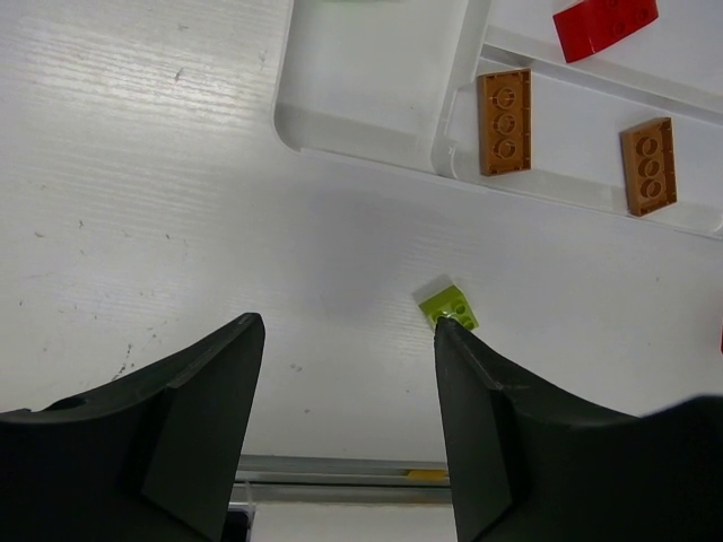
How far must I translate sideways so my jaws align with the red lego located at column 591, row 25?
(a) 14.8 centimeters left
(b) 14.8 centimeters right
(b) 14.8 centimeters right
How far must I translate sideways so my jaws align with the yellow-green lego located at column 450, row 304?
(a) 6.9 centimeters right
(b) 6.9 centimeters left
(a) 6.9 centimeters right
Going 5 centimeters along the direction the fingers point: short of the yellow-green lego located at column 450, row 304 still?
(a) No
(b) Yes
(b) Yes
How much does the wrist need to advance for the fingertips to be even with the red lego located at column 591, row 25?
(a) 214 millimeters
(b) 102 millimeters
(a) 214 millimeters
